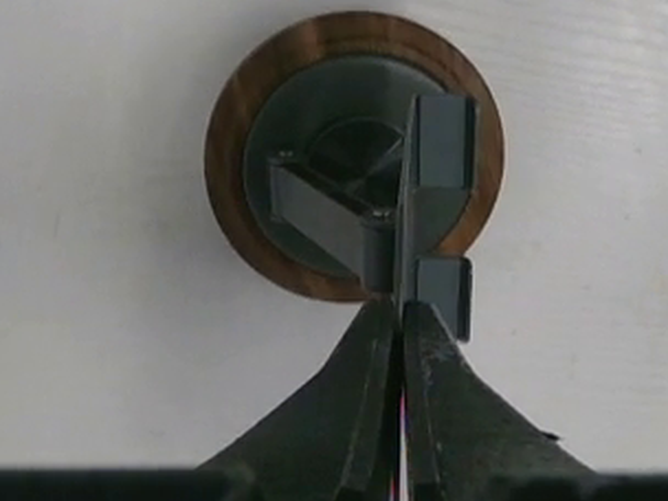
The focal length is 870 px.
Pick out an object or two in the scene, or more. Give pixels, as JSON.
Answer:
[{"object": "stand", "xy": [354, 192]}]

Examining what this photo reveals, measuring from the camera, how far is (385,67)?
249 mm

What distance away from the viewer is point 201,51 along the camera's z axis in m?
0.288

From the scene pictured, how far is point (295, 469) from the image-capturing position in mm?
79

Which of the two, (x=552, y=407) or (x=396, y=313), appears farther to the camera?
(x=552, y=407)

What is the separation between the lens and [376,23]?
0.843ft

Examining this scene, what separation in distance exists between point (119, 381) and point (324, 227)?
5.47 inches

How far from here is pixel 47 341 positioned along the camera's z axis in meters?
0.313

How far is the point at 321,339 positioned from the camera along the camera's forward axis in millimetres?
313

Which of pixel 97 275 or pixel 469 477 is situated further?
pixel 97 275

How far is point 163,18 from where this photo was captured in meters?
0.286

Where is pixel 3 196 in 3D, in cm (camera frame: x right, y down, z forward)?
(-11.1, -1.8, 30.0)

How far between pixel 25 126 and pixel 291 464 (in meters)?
0.244

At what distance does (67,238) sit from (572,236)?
0.177 metres

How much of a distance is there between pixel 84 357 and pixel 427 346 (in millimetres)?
222

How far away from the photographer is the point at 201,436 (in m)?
0.322

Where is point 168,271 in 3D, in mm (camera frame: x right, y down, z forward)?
(-57, 7, 307)

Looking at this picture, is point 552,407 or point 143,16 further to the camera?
point 552,407
